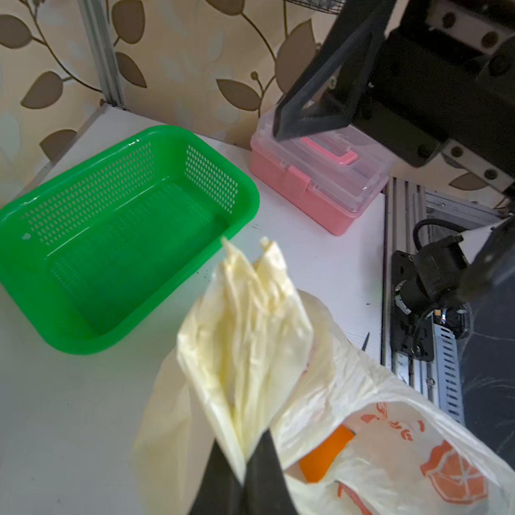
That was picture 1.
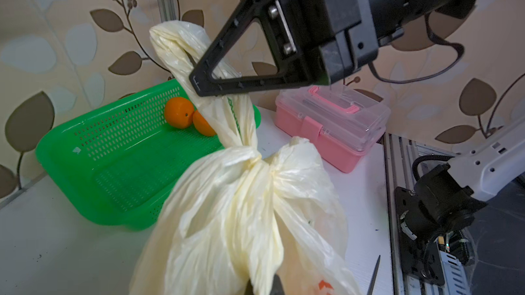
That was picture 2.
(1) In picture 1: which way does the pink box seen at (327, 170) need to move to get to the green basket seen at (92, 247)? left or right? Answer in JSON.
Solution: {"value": "left"}
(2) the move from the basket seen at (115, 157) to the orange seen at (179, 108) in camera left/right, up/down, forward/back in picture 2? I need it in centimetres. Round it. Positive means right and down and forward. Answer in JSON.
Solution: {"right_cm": 13, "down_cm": -11, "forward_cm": 5}
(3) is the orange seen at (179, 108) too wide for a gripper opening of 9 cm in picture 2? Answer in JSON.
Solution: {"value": false}
